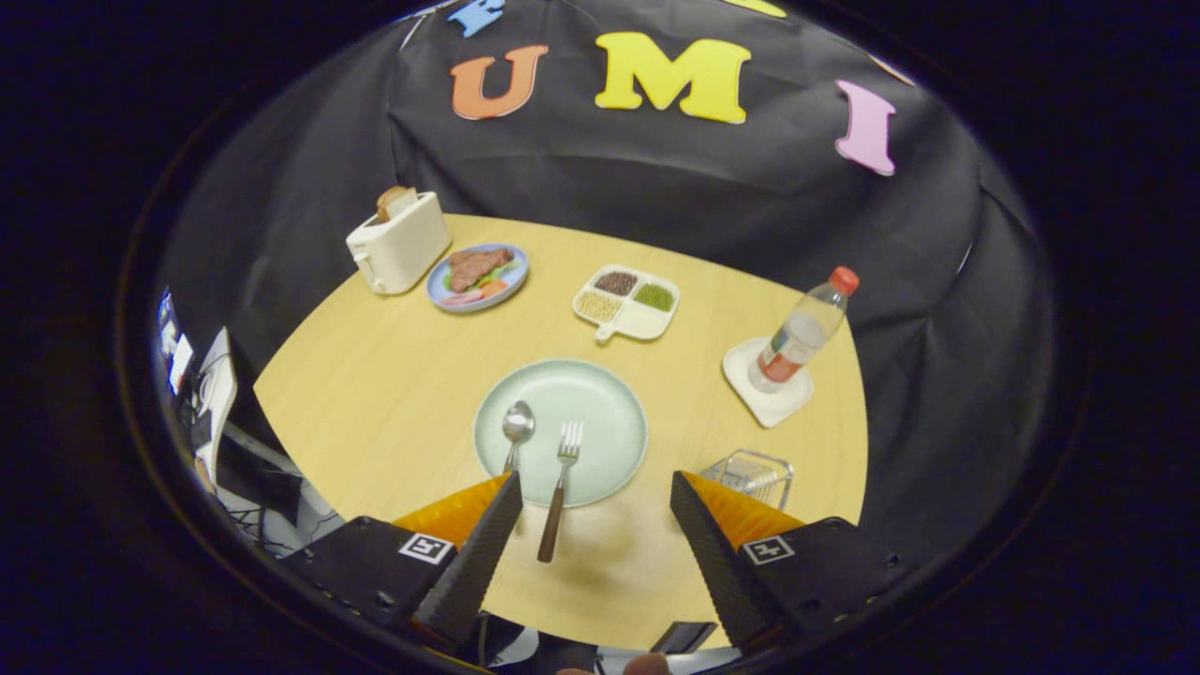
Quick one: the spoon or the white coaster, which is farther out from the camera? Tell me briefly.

It would be the white coaster.

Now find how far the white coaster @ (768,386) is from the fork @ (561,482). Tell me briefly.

Roughly 0.31m in a straight line.

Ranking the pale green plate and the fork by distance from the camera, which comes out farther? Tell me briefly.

The pale green plate is more distant.

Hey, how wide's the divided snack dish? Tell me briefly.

Just about 0.16m.

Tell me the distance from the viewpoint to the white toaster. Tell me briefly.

Roughly 0.41m.

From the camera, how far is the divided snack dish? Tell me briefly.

About 0.50m.

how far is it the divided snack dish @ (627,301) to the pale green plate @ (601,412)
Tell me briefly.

Somewhere around 0.23m.

